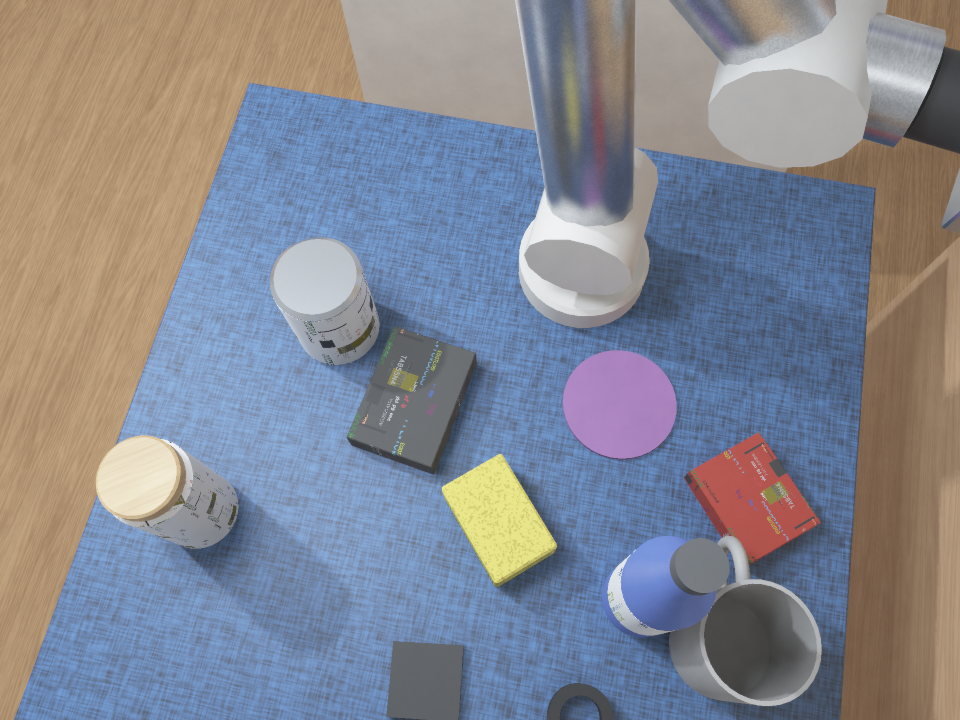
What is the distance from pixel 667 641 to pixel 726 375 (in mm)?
234

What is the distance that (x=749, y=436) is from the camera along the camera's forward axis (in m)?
0.735

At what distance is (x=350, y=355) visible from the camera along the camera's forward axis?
748 mm

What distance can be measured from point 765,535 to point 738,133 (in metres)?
0.330

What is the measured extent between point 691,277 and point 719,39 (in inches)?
13.69

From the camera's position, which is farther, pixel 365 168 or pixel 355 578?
pixel 365 168

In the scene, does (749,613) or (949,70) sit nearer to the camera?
(949,70)

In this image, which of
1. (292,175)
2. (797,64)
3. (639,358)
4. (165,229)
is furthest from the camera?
(165,229)

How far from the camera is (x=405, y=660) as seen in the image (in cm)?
67.1

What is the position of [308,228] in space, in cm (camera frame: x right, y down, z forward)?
(-16.4, -12.6, 81.5)

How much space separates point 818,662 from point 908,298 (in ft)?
1.852

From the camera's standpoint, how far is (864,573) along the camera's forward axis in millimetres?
955

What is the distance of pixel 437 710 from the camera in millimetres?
658

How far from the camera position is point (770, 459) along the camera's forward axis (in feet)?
2.297

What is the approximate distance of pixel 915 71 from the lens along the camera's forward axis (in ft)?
1.529

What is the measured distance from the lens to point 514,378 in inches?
29.84

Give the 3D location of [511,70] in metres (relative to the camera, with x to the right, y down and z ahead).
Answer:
(0.044, -0.405, 1.192)
